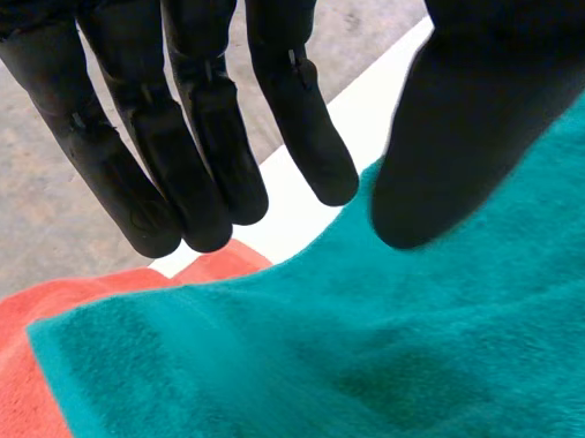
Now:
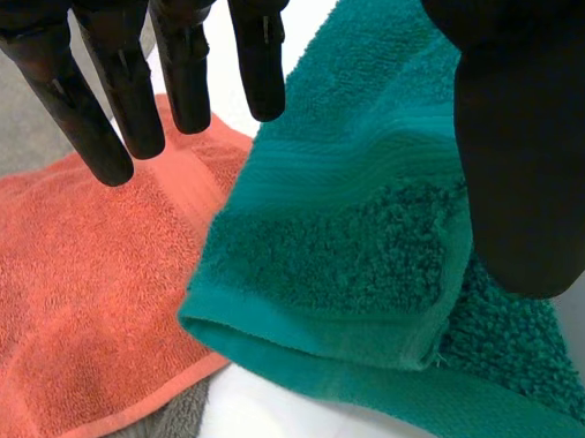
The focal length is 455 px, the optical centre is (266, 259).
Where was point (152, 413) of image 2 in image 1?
out of view
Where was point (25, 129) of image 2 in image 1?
[91, 234]
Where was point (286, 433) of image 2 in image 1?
out of view
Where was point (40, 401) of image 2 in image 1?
out of view
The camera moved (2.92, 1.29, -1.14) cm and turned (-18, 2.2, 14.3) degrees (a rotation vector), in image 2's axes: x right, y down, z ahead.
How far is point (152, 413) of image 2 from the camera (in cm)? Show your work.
In image 1: out of view, so can't triangulate
Depth by eye ≈ 25.5 cm
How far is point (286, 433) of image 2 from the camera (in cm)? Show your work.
In image 1: out of view, so can't triangulate
Depth by eye ≈ 20.4 cm
